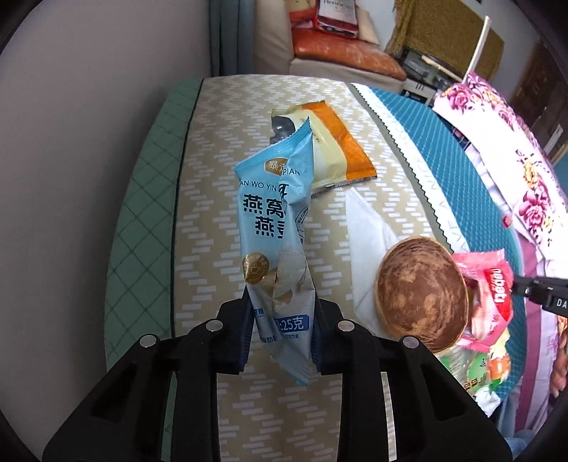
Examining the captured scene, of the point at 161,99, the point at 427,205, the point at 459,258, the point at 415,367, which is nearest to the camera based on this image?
the point at 415,367

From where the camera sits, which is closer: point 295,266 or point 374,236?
point 295,266

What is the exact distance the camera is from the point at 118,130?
23.0cm

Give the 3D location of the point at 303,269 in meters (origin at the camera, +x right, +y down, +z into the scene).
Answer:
(0.011, 0.016, 0.092)

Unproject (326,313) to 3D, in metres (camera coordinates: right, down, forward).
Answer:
(0.021, 0.035, 0.088)

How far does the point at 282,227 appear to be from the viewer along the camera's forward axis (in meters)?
0.094

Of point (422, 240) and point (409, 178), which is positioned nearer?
point (422, 240)

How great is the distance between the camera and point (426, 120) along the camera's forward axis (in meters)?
0.343

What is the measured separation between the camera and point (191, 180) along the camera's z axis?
0.214m

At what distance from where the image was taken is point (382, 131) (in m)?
0.288

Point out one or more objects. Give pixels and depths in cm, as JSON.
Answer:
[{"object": "orange-and-cream flat packet", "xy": [330, 149], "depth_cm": 20.9}, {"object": "beige zigzag-patterned cloth", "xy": [227, 199], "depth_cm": 20.6}, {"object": "white tissue", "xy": [369, 242], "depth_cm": 19.7}, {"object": "round brown mottled bowl", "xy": [421, 293], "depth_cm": 17.1}]

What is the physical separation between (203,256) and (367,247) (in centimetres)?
15.0

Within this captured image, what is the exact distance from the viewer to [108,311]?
143mm

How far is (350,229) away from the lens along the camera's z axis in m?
0.201

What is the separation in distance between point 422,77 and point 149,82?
179.2 cm

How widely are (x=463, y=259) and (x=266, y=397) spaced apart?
26.0 cm

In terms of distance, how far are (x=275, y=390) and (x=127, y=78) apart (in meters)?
0.436

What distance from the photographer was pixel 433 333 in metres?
0.141
